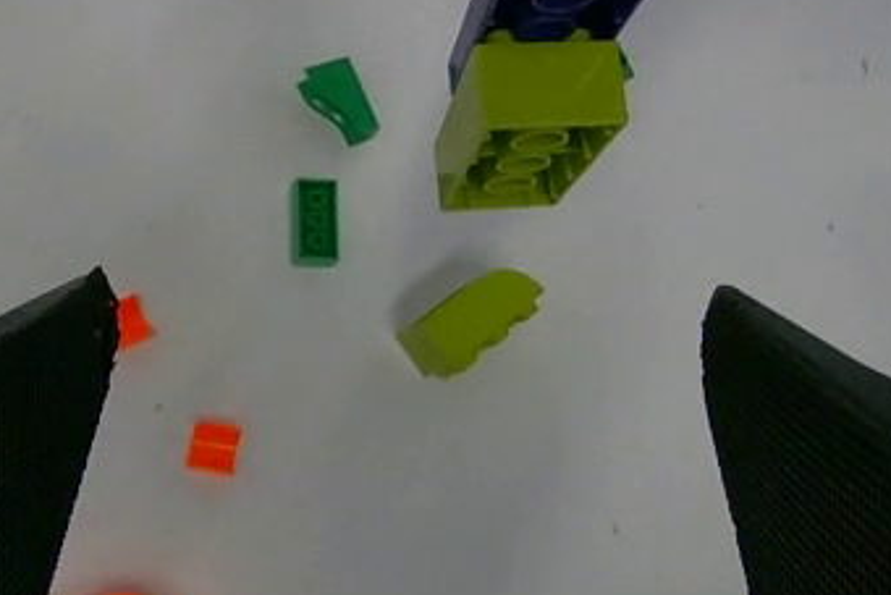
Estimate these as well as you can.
Seen in the photo, is the green brick @ [315, 192] positioned left or right of the purple brick @ [512, 1]? left
If the gripper picked up the purple brick @ [512, 1], would it bring it closer to the camera or farther from the camera to place it at the green brick @ [315, 192]? farther
Regarding the picture, is the purple brick @ [512, 1] down or up from the green brick @ [315, 192]? up
